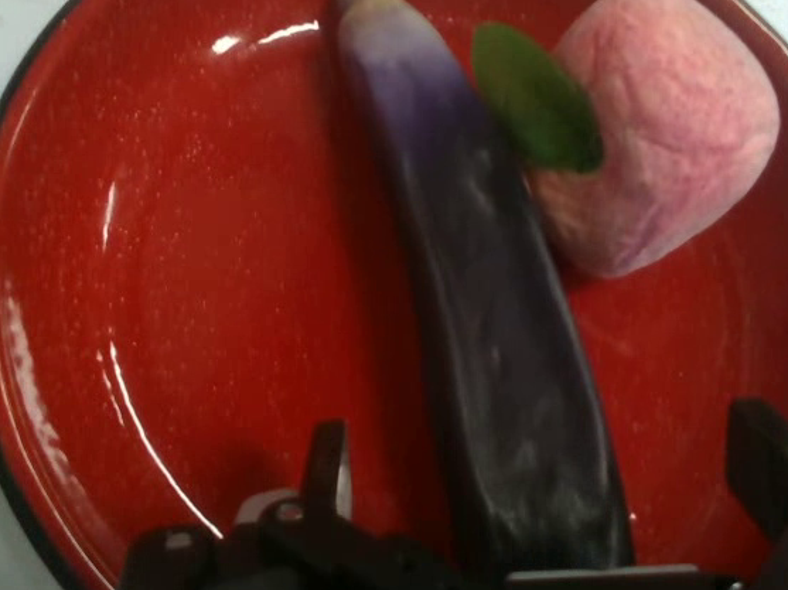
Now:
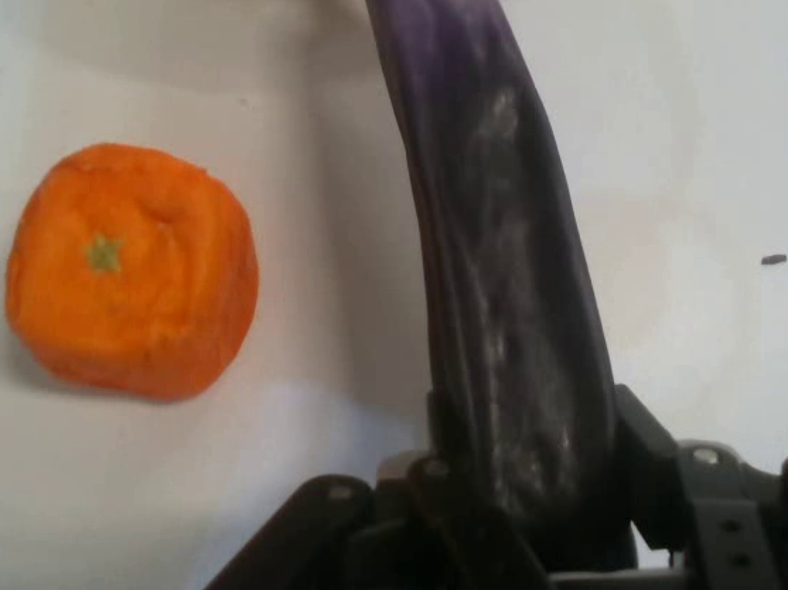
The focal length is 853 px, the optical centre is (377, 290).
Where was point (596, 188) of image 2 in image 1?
out of view
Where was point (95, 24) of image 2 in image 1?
out of view
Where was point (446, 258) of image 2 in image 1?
moved
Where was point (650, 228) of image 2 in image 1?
out of view
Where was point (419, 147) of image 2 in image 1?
moved
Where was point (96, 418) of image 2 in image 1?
out of view
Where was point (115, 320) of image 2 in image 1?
out of view
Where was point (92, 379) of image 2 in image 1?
out of view
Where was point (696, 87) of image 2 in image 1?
out of view
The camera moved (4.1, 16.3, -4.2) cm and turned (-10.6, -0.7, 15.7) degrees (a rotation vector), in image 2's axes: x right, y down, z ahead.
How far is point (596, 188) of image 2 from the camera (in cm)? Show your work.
In image 1: out of view, so can't triangulate
Depth by eye: about 25.9 cm
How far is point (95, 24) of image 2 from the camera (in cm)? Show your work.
In image 1: out of view, so can't triangulate
Depth by eye: about 25.8 cm
